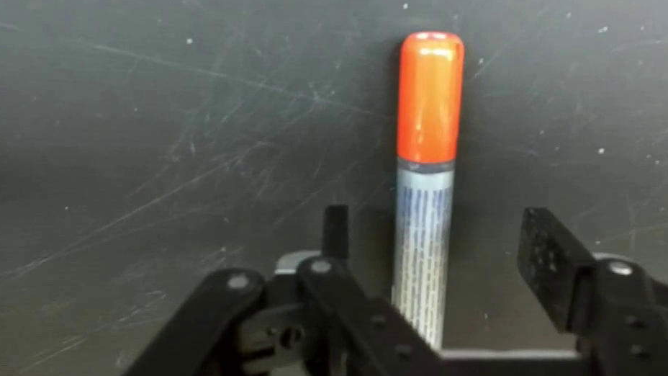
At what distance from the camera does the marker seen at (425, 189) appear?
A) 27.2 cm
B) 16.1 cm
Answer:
B) 16.1 cm
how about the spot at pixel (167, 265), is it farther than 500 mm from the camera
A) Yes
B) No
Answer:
B) No
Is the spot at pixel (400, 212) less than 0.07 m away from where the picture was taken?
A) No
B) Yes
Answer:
A) No
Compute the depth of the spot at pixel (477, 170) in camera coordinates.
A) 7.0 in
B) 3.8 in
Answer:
A) 7.0 in
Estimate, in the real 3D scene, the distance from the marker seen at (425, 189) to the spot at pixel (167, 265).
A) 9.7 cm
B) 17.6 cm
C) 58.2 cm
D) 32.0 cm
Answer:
A) 9.7 cm
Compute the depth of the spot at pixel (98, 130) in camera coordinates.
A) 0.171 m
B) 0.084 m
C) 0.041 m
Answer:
A) 0.171 m
